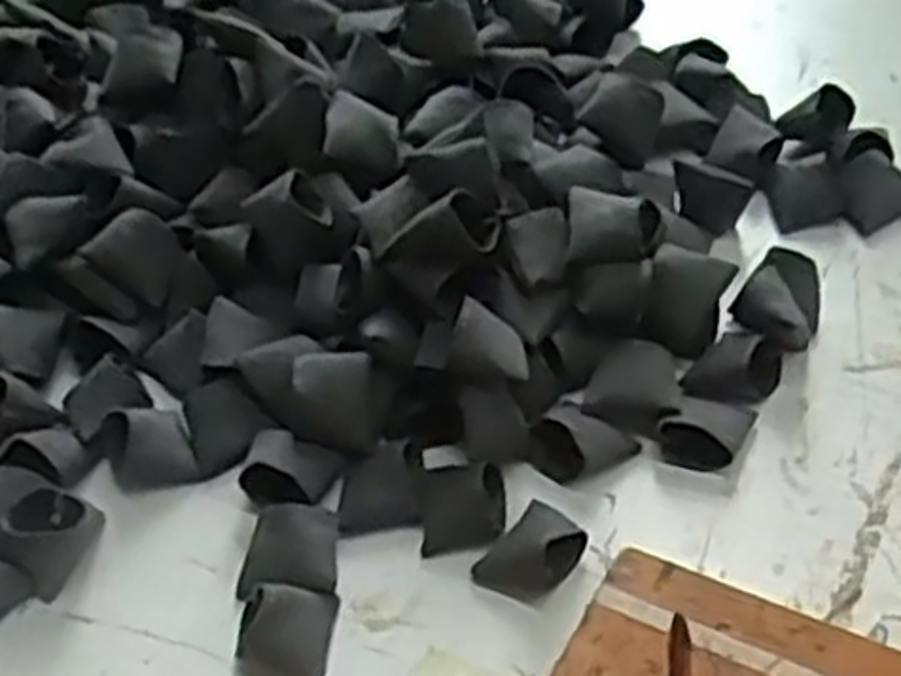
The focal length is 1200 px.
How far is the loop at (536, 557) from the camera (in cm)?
49.9
